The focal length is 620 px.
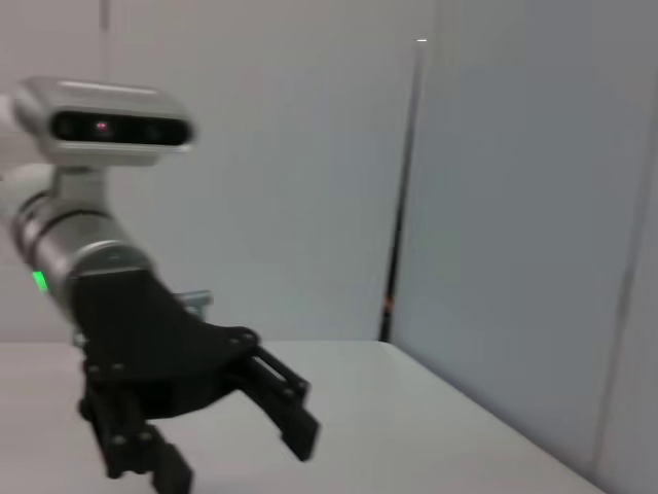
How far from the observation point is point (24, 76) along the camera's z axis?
0.68 meters

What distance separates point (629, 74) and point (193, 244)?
0.52 meters

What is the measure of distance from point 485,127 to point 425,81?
0.16 meters

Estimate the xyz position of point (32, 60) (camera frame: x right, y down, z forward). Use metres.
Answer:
(-0.328, -0.203, 0.680)

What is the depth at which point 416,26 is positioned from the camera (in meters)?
0.85

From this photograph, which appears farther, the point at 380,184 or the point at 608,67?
the point at 380,184

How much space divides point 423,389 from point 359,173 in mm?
304

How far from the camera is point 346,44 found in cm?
81.7

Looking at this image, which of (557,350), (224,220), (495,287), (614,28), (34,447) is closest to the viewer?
(34,447)

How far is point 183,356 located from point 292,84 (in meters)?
0.56

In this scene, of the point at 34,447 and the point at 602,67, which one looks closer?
the point at 34,447

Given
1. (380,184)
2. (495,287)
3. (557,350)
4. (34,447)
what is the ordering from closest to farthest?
(34,447) → (557,350) → (495,287) → (380,184)

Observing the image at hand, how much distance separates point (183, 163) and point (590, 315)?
49.2cm

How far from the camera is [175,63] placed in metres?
0.74

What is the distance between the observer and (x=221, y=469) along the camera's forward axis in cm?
51.1

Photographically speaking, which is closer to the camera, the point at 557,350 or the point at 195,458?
the point at 195,458

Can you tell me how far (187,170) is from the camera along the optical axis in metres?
0.77

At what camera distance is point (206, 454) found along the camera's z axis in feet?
1.75

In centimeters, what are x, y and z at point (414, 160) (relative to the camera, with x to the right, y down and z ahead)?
(11.3, -12.7, 89.3)

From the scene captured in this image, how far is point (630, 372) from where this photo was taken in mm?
560

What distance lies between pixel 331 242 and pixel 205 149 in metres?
0.22

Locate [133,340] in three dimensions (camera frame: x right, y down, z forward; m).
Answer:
(-0.099, 0.045, 0.305)

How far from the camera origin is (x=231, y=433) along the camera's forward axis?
575 mm
